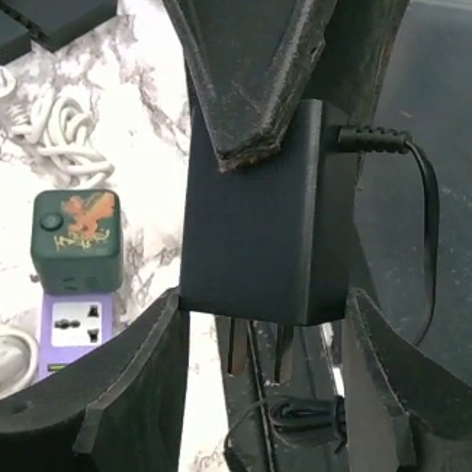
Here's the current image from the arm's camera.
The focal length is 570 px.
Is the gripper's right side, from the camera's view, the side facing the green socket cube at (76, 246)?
no
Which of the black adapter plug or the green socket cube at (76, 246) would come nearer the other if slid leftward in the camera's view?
the black adapter plug
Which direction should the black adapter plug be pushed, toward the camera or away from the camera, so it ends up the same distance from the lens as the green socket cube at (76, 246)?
away from the camera
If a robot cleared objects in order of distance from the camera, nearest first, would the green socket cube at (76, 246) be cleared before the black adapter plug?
no
